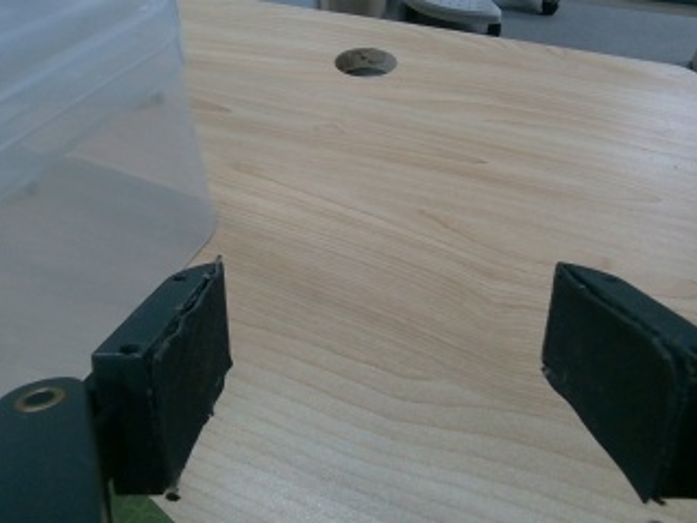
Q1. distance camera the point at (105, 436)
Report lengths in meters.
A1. 0.063 m, roughly.

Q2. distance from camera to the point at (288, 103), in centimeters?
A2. Maybe 33.6 cm.

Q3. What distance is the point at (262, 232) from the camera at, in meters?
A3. That's 0.249 m.

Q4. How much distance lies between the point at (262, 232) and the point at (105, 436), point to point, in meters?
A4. I get 0.190 m.

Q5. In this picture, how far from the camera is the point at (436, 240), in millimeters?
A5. 244 mm, roughly.

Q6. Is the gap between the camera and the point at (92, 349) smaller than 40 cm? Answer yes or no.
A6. yes

